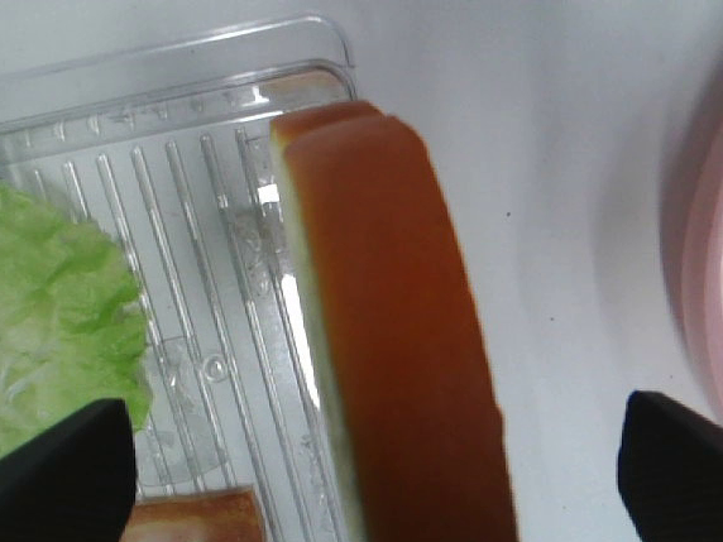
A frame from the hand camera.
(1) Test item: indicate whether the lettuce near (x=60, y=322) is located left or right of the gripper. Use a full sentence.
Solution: Relative to the gripper, the lettuce near (x=60, y=322) is on the left.
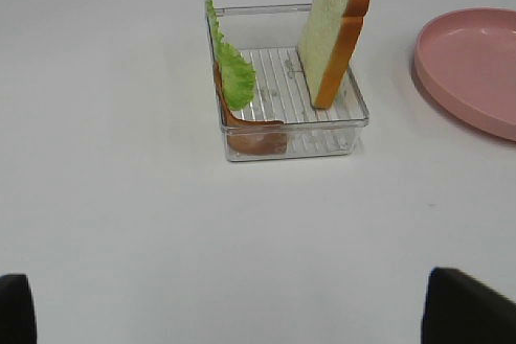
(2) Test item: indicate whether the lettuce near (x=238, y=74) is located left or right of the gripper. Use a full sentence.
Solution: Relative to the gripper, the lettuce near (x=238, y=74) is on the right.
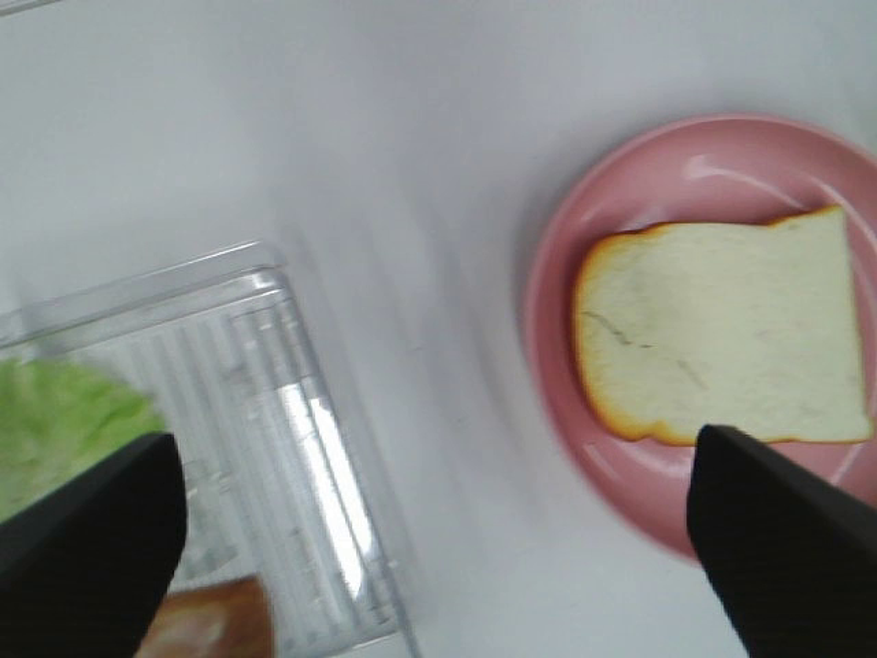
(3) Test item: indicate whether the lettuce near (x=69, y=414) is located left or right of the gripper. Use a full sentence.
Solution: Relative to the gripper, the lettuce near (x=69, y=414) is on the left.
